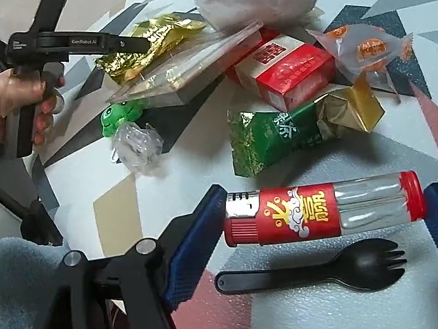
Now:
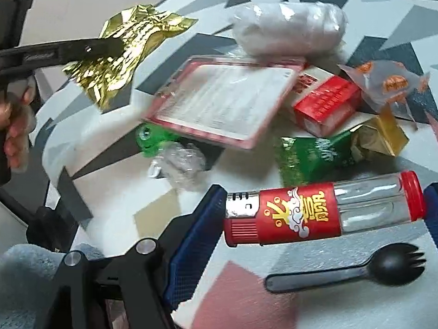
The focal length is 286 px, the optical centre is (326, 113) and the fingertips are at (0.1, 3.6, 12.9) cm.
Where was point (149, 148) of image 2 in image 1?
[107, 127]
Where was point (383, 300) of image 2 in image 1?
[356, 307]
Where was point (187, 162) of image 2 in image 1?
[143, 144]
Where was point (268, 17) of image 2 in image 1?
out of view
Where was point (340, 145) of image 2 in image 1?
[301, 119]
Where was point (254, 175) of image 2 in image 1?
[205, 155]
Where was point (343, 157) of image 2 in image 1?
[307, 134]
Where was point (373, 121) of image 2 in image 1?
[344, 91]
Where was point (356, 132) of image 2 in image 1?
[322, 104]
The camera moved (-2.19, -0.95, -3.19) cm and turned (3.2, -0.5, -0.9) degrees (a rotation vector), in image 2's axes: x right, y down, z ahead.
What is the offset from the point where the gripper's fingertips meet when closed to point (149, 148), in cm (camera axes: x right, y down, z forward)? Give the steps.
Same point in image 1: (107, 127)
Lens distortion: too large to triangulate
Depth by eye ≈ 23.5 cm
Right of the camera ≈ -17.1 cm
Down from the camera ≈ 3.3 cm
Offset = (right, down, depth) − fingertips = (-17.1, 3.3, 23.5) − (0.1, 3.6, 12.9) = (-17.2, -0.3, 10.6) cm
Between the fingers? no
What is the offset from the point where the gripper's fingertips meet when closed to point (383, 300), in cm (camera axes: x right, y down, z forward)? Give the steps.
Same point in image 1: (356, 307)
Lens distortion: too large to triangulate
Depth by eye ≈ 14.5 cm
Right of the camera ≈ 3.5 cm
Down from the camera ≈ 11.4 cm
Offset = (right, down, depth) − fingertips = (3.5, 11.4, 14.5) − (0.1, 3.6, 12.9) = (3.4, 7.8, 1.6) cm
Between the fingers? no
